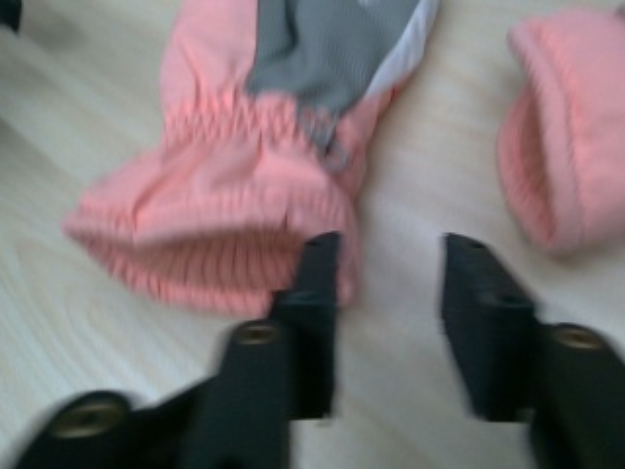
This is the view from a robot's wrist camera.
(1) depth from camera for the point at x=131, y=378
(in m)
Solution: Looks like 0.16 m.
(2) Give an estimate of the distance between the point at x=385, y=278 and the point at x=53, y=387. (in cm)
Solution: Around 13 cm.
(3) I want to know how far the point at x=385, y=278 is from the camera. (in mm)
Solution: I'd say 155 mm.
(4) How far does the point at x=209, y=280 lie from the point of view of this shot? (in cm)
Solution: The camera is 15 cm from the point at x=209, y=280.
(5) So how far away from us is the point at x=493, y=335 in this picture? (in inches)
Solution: Maybe 3 in.
